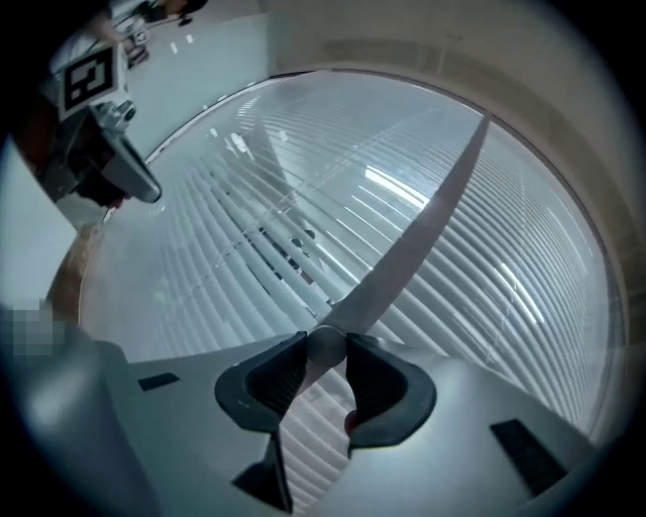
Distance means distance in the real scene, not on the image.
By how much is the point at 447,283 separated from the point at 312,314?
0.138 metres

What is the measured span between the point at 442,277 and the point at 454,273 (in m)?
0.017

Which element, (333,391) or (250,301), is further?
(250,301)

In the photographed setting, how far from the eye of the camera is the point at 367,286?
0.130m

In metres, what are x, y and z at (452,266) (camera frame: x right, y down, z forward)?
(0.134, 0.010, 0.131)

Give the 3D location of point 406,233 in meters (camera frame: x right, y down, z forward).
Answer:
(0.085, -0.023, 0.145)

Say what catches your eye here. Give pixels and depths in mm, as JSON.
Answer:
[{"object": "grey-brown bar", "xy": [414, 242], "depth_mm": 140}, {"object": "round grey knob", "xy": [325, 347], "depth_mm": 108}]

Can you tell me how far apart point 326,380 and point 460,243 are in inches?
7.66

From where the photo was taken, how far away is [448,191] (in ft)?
0.525

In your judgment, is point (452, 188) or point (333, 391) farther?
point (452, 188)

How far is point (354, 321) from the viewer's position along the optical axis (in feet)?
0.395

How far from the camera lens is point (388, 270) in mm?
134

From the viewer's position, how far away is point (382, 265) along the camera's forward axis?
0.136 meters

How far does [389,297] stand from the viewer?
12.5cm

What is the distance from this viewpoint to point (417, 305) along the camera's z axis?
0.122 m

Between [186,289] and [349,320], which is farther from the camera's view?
[186,289]

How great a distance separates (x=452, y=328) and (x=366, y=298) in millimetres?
91

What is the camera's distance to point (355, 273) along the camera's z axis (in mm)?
154
